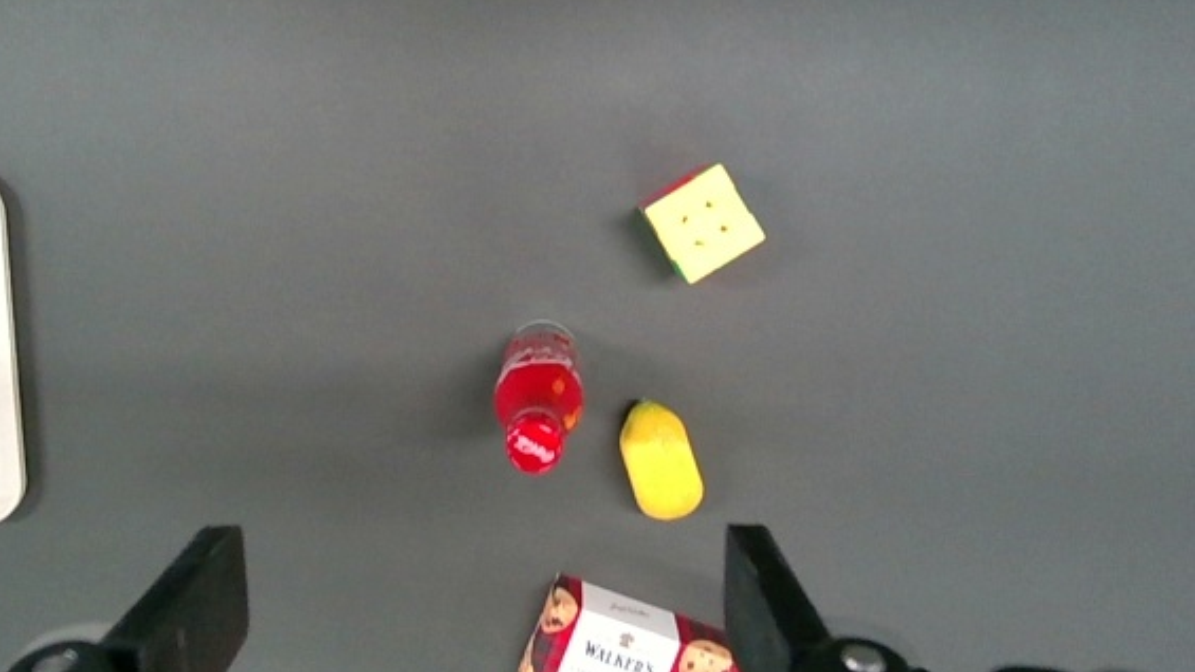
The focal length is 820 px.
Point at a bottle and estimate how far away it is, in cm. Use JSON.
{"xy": [540, 392], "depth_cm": 44.7}
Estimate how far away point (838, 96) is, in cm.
55.6
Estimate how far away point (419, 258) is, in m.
0.578
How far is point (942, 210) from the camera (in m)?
0.563
